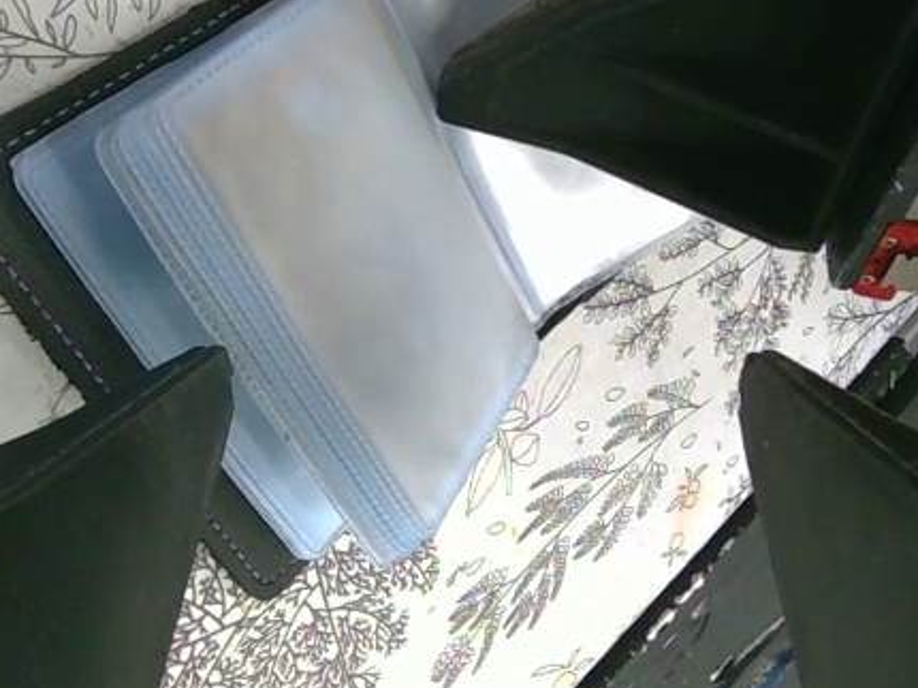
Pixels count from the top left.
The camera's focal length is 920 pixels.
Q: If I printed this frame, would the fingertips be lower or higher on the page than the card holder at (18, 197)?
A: lower
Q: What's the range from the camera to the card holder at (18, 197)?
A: 0.150m
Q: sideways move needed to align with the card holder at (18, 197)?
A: 0.077m to the left
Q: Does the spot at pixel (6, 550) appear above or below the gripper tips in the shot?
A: below
